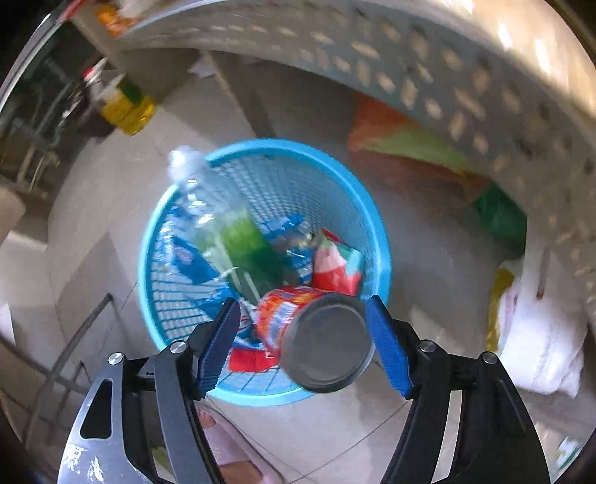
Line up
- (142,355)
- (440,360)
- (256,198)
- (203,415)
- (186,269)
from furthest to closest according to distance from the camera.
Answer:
1. (142,355)
2. (203,415)
3. (256,198)
4. (186,269)
5. (440,360)

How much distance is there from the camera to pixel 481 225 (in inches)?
13.09

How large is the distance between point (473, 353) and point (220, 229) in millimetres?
436

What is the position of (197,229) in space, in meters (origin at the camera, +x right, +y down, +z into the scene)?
(-0.090, -0.013, 0.180)

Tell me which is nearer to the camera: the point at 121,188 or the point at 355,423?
the point at 355,423

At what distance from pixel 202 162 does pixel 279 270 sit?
123 mm

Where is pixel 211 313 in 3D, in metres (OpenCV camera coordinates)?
(-0.090, 0.067, 0.202)

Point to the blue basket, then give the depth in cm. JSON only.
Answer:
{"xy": [376, 223], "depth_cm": 16.8}

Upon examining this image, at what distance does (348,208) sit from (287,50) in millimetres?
143

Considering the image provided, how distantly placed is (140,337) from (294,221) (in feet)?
1.517

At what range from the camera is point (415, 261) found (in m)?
0.343

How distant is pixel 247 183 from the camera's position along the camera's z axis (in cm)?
25.1

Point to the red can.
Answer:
[298, 317]

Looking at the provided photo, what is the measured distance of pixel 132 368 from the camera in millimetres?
60

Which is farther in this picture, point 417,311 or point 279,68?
point 279,68

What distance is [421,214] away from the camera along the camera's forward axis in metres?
0.357

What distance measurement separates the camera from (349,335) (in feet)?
0.359

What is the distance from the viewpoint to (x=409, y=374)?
0.062 m

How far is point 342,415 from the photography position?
307 millimetres
